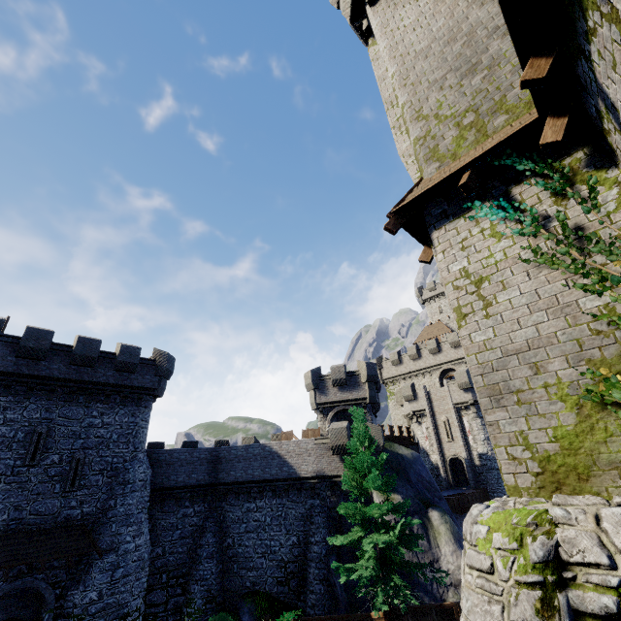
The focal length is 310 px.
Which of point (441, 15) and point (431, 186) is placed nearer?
point (431, 186)

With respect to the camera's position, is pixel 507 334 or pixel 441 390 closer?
pixel 507 334

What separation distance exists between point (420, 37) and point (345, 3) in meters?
5.69

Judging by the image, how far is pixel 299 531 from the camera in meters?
21.7

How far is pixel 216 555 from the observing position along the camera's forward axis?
71.8ft

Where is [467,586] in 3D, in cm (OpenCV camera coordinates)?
(206, 363, 408)

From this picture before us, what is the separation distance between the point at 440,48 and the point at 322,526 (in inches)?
991

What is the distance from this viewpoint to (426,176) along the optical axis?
7379mm

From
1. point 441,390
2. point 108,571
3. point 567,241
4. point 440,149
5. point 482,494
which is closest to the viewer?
point 567,241

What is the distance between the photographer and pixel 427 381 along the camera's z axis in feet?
140

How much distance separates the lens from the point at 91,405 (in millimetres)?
20016

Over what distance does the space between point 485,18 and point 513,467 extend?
31.9 ft

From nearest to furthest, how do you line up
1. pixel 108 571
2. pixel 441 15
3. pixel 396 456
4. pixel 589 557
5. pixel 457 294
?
pixel 589 557, pixel 457 294, pixel 441 15, pixel 108 571, pixel 396 456

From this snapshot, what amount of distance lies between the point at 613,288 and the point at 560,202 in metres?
1.69

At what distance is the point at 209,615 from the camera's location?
19891 millimetres

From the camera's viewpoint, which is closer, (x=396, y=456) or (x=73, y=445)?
(x=73, y=445)

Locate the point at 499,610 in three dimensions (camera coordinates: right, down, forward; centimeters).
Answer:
(220, 349, 361)

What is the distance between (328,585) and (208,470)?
11422 millimetres

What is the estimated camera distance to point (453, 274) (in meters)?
6.16

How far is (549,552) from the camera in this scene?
3.64m

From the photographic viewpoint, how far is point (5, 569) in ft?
49.8

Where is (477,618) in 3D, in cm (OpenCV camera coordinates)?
(203, 374, 377)

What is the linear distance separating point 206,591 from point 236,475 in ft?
22.4
